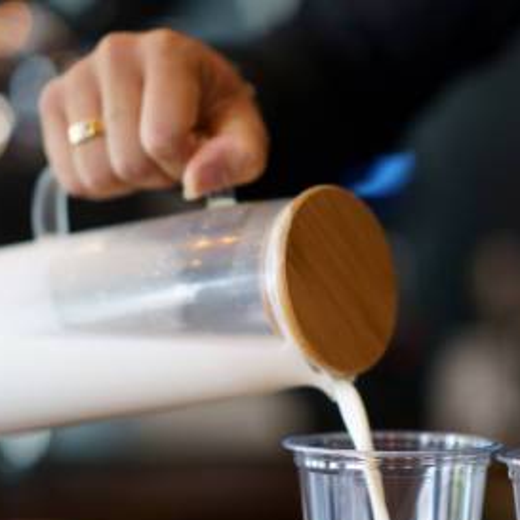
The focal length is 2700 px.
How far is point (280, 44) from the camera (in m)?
1.487
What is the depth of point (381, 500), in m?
1.116
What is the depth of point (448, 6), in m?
1.540
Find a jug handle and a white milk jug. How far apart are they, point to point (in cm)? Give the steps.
Jug handle: pixel (58, 204), depth ≈ 127.7 cm
White milk jug: pixel (140, 317), depth ≈ 118.5 cm
Gap in the image plane ≈ 7.4 cm
Depth gap = 127.7 - 118.5 = 9.2 cm
Distance = √(gap in the image plane² + depth gap²) = √(7.4² + 9.2²) = 11.8 cm
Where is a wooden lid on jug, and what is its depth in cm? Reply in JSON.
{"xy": [338, 280], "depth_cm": 115.4}
